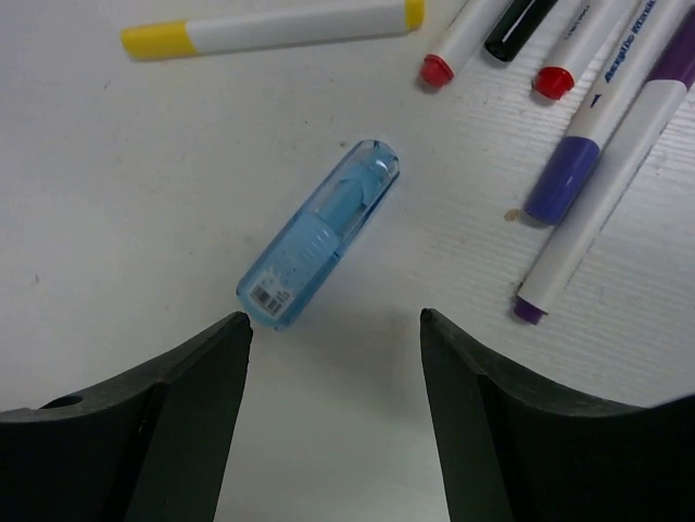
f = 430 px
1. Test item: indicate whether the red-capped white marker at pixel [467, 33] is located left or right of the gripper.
right
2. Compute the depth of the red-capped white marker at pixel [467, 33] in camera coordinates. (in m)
0.148
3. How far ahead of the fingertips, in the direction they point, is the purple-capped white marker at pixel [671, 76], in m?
0.055
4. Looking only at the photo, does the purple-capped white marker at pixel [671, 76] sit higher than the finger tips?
yes
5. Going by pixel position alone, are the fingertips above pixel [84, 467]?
yes
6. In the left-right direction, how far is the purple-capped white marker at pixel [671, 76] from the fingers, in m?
0.111 to the right
